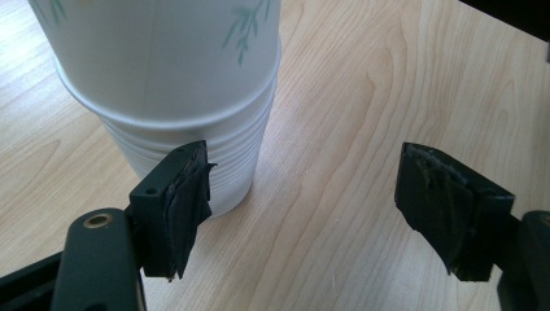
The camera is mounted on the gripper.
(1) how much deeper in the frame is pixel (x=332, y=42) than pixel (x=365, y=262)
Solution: Measured from the camera, pixel (x=332, y=42) sits behind pixel (x=365, y=262) by 95 millimeters.
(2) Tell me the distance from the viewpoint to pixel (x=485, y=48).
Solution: The camera depth at pixel (x=485, y=48) is 313 millimeters.
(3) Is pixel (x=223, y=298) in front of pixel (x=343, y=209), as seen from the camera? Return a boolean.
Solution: True
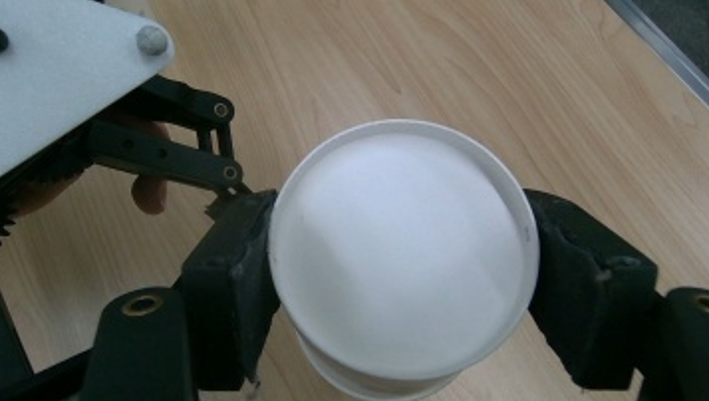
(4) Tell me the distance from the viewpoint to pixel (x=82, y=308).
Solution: The camera depth at pixel (x=82, y=308) is 264 millimeters.
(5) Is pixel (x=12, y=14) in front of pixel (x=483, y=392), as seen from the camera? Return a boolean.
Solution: True
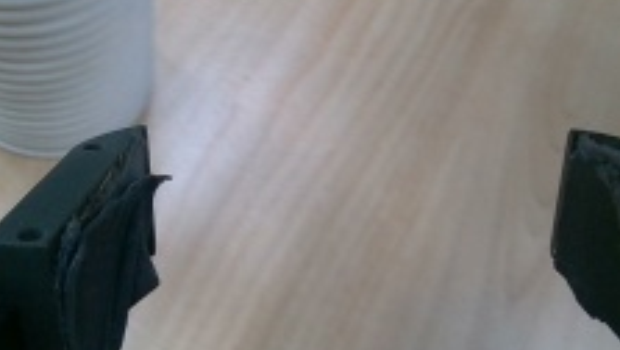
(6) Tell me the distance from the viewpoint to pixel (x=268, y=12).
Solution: The camera depth at pixel (x=268, y=12) is 265 millimeters.
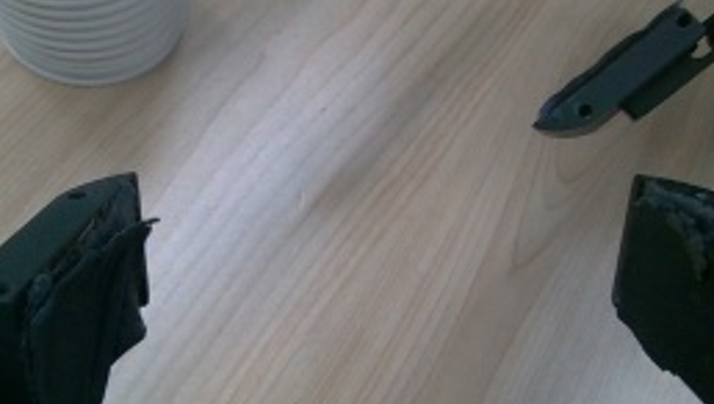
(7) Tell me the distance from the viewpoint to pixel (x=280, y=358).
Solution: The camera depth at pixel (x=280, y=358) is 195 millimeters.
